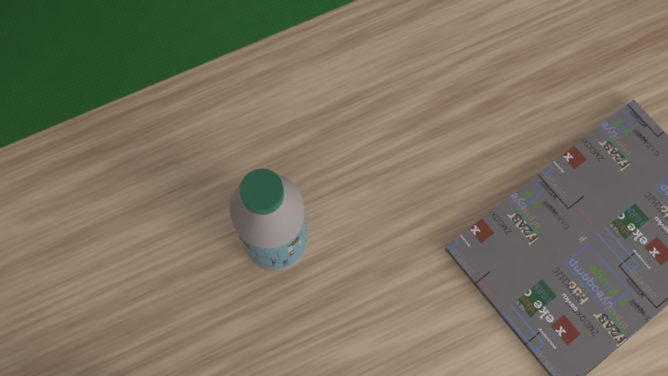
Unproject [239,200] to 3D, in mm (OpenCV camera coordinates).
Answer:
(-68, 9, 569)

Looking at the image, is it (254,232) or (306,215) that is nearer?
(254,232)

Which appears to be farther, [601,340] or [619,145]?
[619,145]

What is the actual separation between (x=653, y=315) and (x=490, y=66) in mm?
268

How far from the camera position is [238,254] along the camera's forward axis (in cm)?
69.5

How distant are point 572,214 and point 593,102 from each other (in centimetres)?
11.5

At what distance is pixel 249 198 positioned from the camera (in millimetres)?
540

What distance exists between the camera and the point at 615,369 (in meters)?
0.669

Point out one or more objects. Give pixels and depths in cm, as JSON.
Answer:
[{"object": "bottle", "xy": [270, 220], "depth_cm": 56.2}]

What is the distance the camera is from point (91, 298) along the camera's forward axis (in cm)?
68.2

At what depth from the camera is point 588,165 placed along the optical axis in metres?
0.711

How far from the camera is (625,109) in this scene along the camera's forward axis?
2.385 ft

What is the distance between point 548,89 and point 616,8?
0.368 ft

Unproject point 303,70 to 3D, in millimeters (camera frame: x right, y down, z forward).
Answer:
(-29, -111, 745)

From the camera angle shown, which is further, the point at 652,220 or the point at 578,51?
the point at 578,51

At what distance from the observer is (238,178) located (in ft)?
2.343

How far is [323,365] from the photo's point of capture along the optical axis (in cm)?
66.8

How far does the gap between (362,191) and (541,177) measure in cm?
16.1
